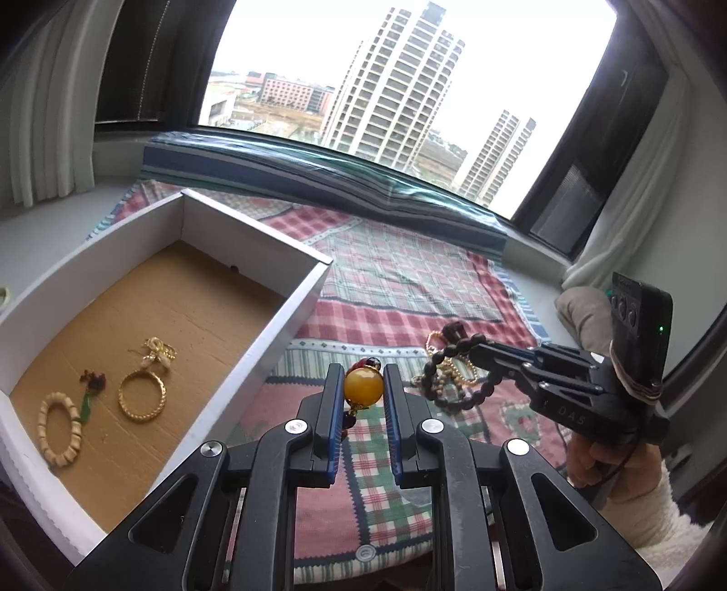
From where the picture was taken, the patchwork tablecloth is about 58.9 centimeters away.
